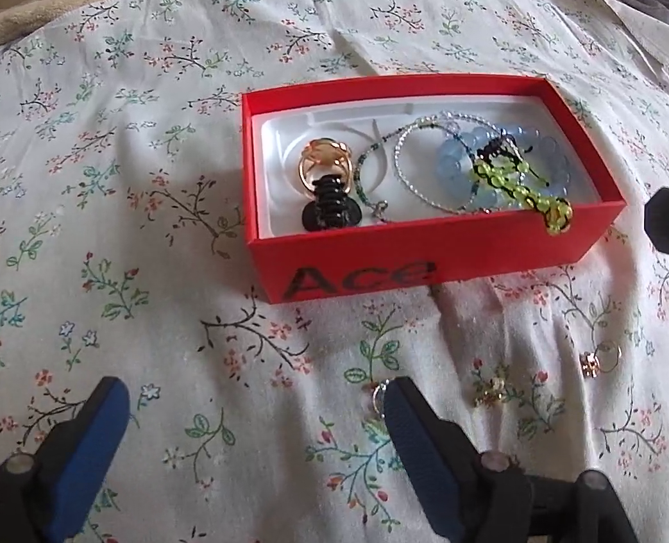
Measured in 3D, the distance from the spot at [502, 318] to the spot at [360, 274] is 7.2 centimeters.
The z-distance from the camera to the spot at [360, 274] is 17.3 centimeters.
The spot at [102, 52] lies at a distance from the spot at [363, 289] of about 34.4 centimeters.
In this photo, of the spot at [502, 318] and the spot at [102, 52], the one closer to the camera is the spot at [502, 318].
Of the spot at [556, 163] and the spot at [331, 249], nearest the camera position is the spot at [331, 249].
